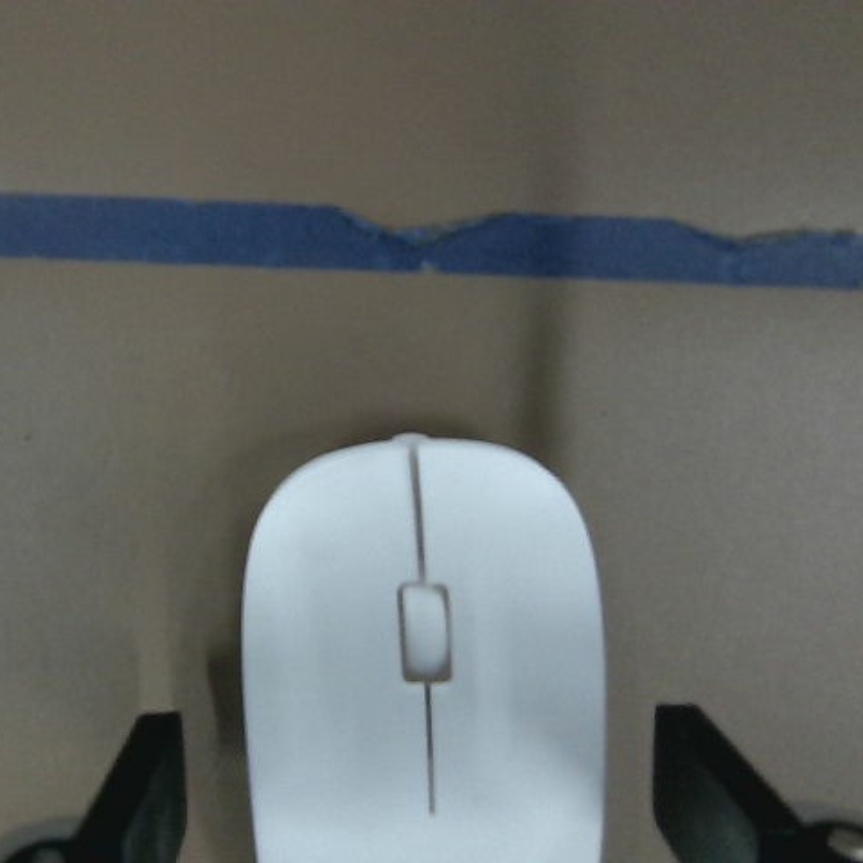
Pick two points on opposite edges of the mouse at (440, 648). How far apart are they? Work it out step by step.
Physical span ≈ 5.6 cm
Opposite edges: (243, 648), (603, 648)
Span in pixels = 603 - 243 = 360 px
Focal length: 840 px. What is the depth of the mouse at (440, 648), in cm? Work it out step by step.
Distance = focal length * physical span / span in pixels = 840 * 5.6 / 360 = 13.1 cm
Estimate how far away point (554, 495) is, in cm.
13.0
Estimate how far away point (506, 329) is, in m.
0.139
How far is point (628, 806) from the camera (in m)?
0.164
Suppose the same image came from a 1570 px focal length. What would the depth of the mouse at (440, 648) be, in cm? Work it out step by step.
Distance = focal length * physical span / span in pixels = 1570 * 5.6 / 360 = 24.4 cm
